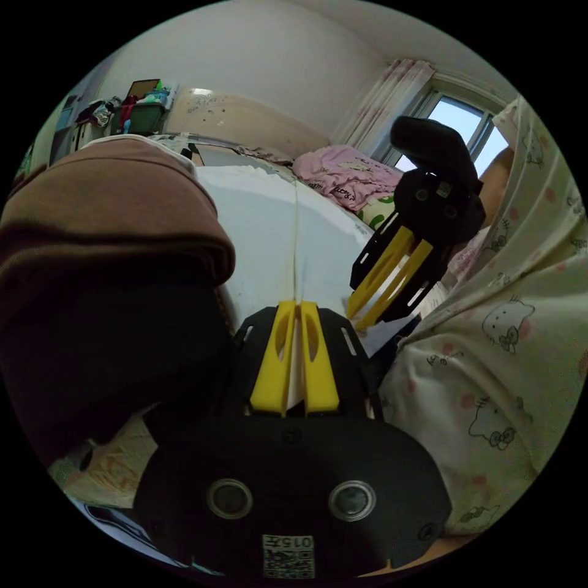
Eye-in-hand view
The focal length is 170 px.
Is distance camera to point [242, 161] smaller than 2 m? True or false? true
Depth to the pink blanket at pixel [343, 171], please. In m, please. 1.212
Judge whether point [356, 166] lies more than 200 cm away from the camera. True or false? false
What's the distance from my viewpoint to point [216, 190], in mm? 390
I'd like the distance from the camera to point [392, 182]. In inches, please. 46.9
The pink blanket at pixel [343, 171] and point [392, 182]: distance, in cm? 46.3
